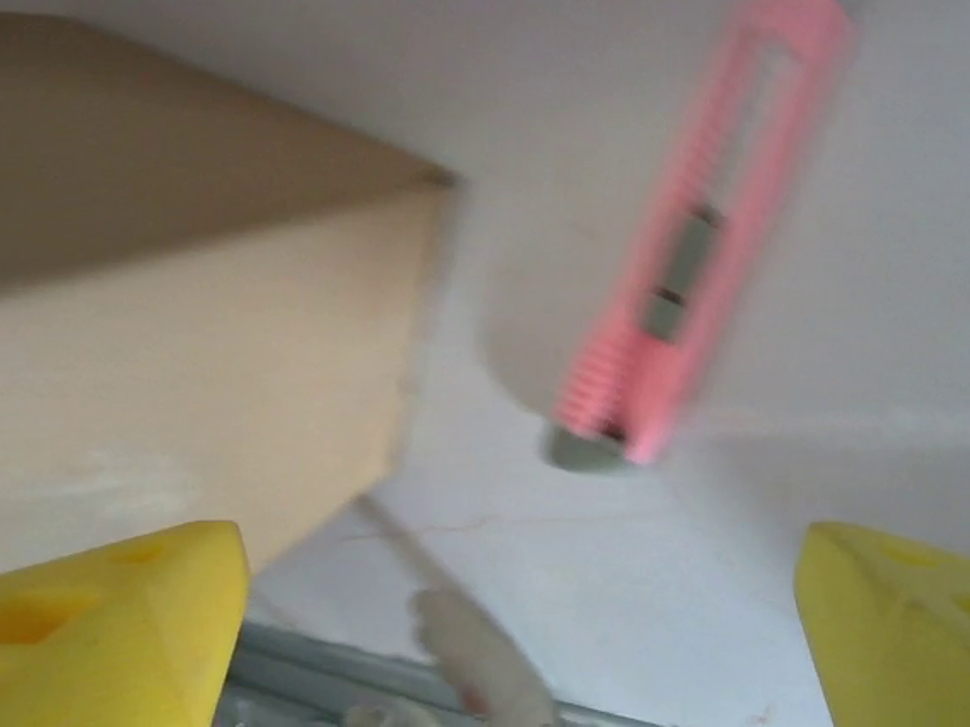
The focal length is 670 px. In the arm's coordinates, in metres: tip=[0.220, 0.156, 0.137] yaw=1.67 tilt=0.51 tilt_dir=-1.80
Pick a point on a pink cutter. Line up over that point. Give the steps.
Pink cutter: pixel (646, 352)
Where the gripper would land: (714, 322)
Gap right in the picture ≈ -0.019 m
Gap up in the picture ≈ -0.011 m
Picture right, in the arm's axes = (cos(yaw), sin(yaw)) = (cos(1.67), sin(1.67)) = (-0.099, 0.995)
Picture up, in the arm's axes = (-sin(yaw), cos(yaw)) = (-0.995, -0.099)
Move = gap right · picture right + gap up · picture up = -0.019 · (-0.099, 0.995) + (-0.011) · (-0.995, -0.099) = (0.013, -0.018) m
Target = tip + move = (0.220, 0.156) + (0.013, -0.018) = (0.233, 0.138) m
Distance to move = √(0.013² + (-0.018)²) = 0.022 m
Lined up to begin with (within 0.02 m)? 0.022 ≥ 0.02, so no
